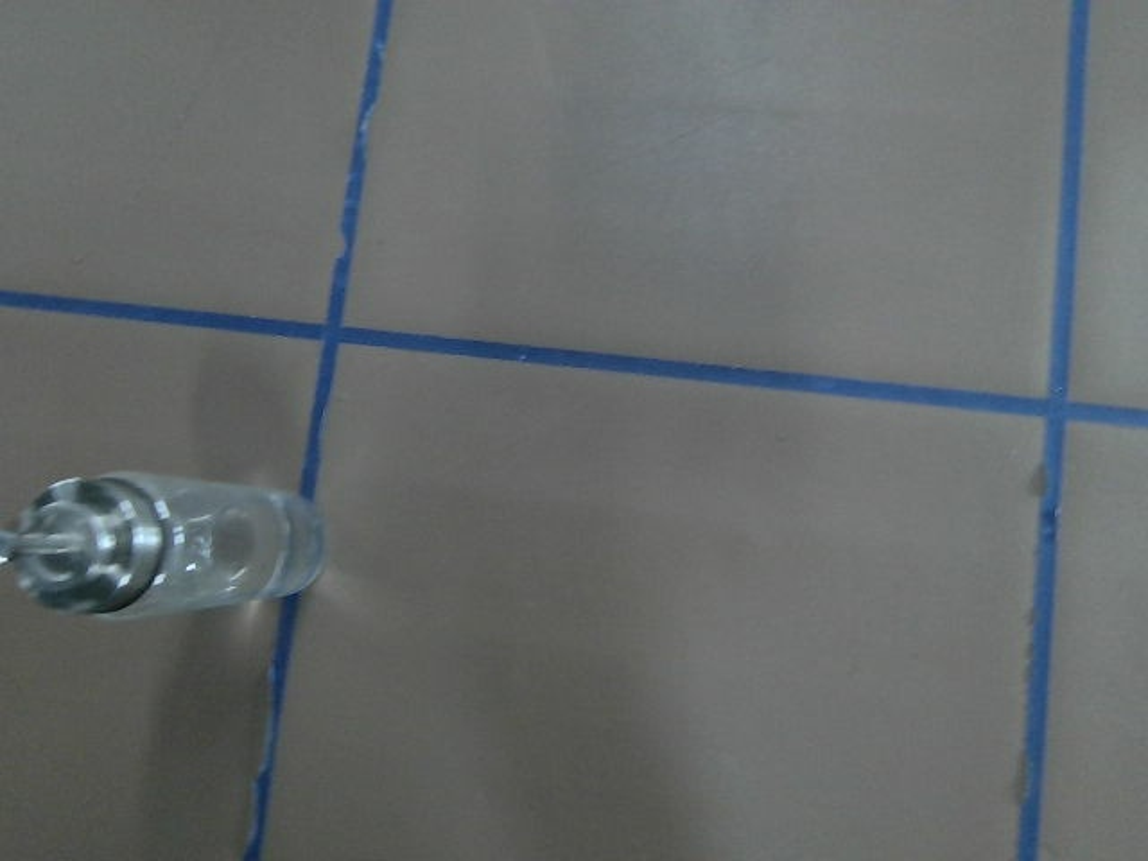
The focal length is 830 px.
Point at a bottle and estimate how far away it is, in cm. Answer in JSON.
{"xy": [121, 546], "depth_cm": 30.9}
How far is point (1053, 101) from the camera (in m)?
0.461
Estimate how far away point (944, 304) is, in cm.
45.5
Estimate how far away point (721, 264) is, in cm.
46.8
